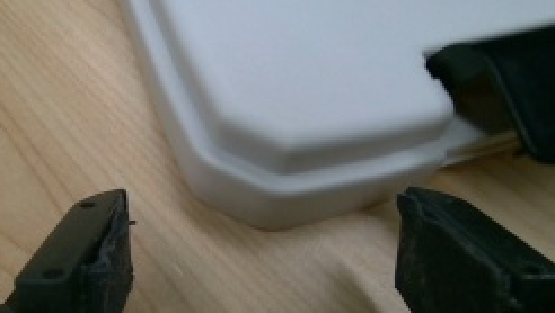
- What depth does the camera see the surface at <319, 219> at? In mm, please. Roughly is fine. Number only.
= 124
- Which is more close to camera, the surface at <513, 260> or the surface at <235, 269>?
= surface at <513, 260>
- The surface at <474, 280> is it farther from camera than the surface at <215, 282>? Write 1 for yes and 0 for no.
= 0
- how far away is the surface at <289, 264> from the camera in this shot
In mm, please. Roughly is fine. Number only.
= 118
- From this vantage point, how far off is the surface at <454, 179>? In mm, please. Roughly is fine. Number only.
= 139
